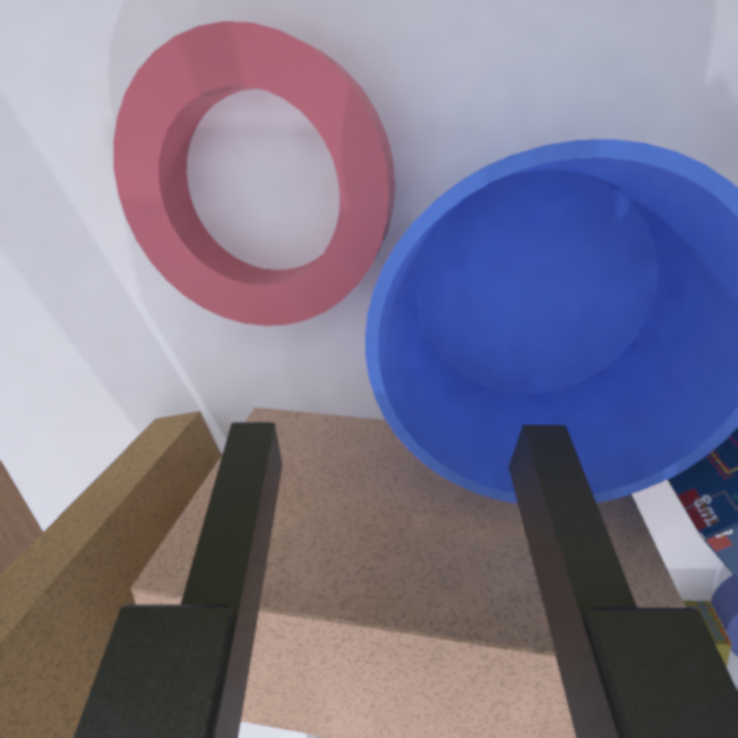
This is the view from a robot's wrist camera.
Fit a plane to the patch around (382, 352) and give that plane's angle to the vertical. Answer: 8°
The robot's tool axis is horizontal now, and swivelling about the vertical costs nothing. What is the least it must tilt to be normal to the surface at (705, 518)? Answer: 0°
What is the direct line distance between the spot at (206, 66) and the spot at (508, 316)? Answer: 15.6 cm
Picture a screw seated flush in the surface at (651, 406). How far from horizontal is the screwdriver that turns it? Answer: 8°
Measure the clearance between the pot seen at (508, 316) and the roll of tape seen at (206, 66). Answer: 1.1 cm
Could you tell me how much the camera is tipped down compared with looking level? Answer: 61°
